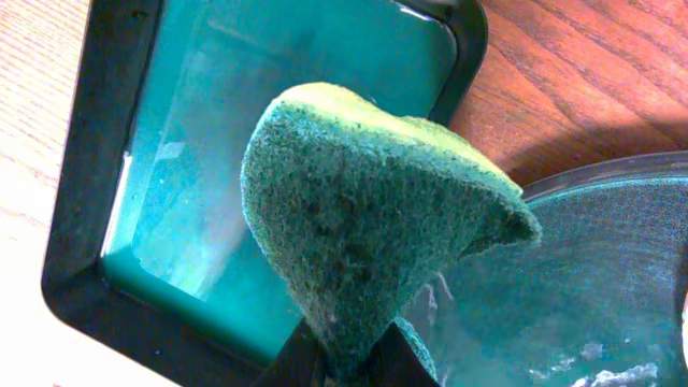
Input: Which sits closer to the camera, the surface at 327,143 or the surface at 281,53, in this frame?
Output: Of the surface at 327,143 and the surface at 281,53, the lower depth value goes to the surface at 327,143.
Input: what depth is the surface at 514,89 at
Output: The distance from the camera to the surface at 514,89 is 18.6 centimetres.
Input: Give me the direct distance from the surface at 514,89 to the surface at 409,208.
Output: The Euclidean distance from the surface at 514,89 to the surface at 409,208 measures 15.0 centimetres.
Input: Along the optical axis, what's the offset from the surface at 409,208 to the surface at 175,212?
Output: The surface at 175,212 is farther from the camera than the surface at 409,208 by 16.9 centimetres.
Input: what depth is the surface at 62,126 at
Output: The surface at 62,126 sits 24.1 centimetres from the camera.
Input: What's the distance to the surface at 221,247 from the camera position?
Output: The distance between the lens and the surface at 221,247 is 24.0 centimetres.
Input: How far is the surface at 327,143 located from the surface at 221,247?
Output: Between the surface at 327,143 and the surface at 221,247, the distance is 19.5 centimetres.
